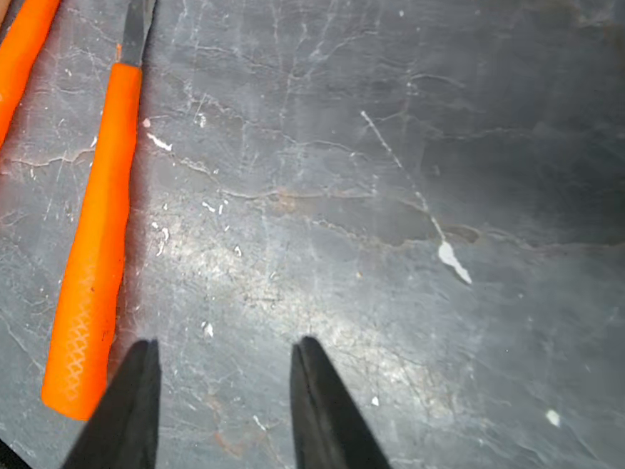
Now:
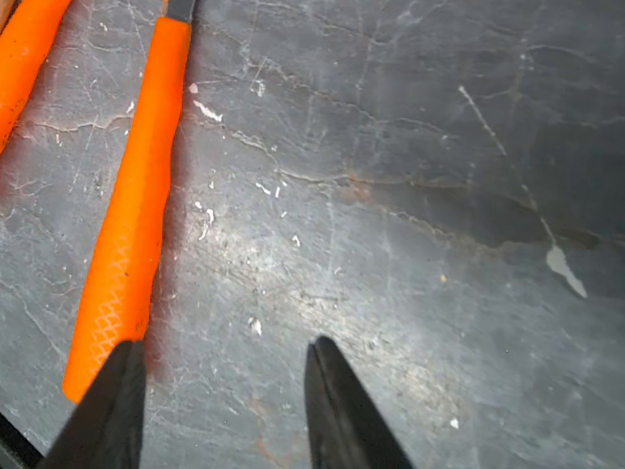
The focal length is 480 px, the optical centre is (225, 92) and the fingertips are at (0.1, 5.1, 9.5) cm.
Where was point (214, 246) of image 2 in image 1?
[170, 260]
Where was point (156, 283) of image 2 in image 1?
[121, 297]
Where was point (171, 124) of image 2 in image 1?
[128, 155]
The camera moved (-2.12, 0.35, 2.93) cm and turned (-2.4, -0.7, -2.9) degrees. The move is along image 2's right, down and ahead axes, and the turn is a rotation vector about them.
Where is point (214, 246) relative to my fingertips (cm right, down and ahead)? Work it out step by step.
Match in image 1: (170, 260)
Lens distortion: small
Corrected for the turn = (170, 260) rotated by (2.4, 0.7, 2.9) degrees = (169, 235)
Parallax in x = 169 - 214 = -45 px
Pixels from centre = 169 - 225 = -56 px
Depth = (focal length × move right - pixels from centre × move ahead) / parallax = (480 × (-2.12) - (-56) × 2.93) / (-45) = (-1017.6 - (-164.08)) / (-45) = -853.52 / (-45) = 19.0 cm
Right of the camera ≈ -0.4 cm
Down from the camera ≈ 5.7 cm
Offset = (right, down, depth) - fingertips = (-0.4, 5.7, 19.0) - (0.1, 5.1, 9.5) = (-0.5, 0.6, 9.5) cm
Between the fingers? no
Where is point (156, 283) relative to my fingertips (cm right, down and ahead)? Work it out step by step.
Match in image 1: (121, 297)
Lens distortion: small
Corrected for the turn = (121, 297) rotated by (2.4, 0.7, 2.9) degrees = (119, 268)
Parallax in x = 119 - 156 = -37 px
Pixels from centre = 119 - 225 = -106 px
Depth = (focal length × move right - pixels from centre × move ahead) / parallax = (480 × (-2.12) - (-106) × 2.93) / (-37) = (-1017.6 - (-310.58)) / (-37) = -707.02 / (-37) = 19.1 cm
Right of the camera ≈ -2.8 cm
Down from the camera ≈ 7.1 cm
Offset = (right, down, depth) - fingertips = (-2.8, 7.1, 19.1) - (0.1, 5.1, 9.5) = (-2.9, 2.0, 9.6) cm
Between the fingers? no
